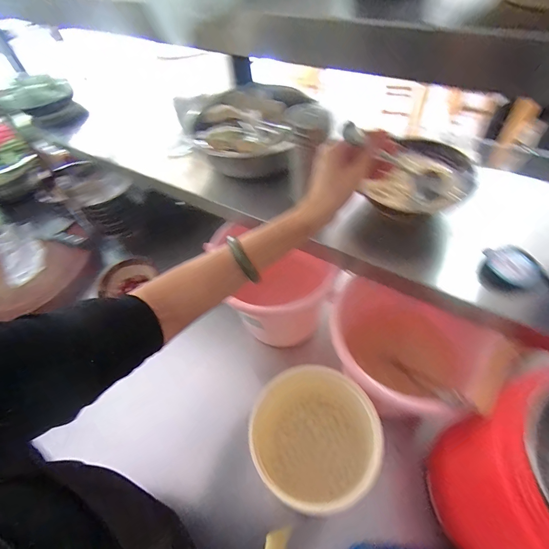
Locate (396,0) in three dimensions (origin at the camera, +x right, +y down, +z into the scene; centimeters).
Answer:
(11.5, -25.9, 29.7)

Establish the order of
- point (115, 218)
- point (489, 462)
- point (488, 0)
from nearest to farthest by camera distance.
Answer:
point (488, 0)
point (489, 462)
point (115, 218)

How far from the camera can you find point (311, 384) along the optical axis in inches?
24.54

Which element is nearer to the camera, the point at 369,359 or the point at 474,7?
the point at 474,7

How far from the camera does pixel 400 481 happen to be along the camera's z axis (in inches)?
22.08

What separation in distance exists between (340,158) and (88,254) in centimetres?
87.7

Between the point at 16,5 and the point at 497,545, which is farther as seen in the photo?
the point at 16,5

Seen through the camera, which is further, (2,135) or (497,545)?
(2,135)

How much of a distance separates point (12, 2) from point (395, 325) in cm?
81.3

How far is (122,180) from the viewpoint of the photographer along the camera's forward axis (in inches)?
33.72

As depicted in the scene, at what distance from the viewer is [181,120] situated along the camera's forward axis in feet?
2.148

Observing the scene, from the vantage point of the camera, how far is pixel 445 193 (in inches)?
17.37

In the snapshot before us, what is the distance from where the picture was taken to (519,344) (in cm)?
41.6

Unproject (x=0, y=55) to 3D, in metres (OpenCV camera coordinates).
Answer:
(-1.125, -0.898, 1.288)

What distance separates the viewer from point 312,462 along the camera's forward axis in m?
0.559

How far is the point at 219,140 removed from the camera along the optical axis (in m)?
0.577

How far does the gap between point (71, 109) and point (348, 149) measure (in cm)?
88.3

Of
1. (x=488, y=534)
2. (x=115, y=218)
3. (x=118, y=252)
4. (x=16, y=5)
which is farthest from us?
(x=118, y=252)

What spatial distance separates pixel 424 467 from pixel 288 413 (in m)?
0.251

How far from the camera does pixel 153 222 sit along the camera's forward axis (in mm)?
953

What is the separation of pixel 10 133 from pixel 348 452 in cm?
139.6

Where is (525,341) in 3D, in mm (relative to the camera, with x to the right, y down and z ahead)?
(326, 88, 408)

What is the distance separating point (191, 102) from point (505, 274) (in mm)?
650
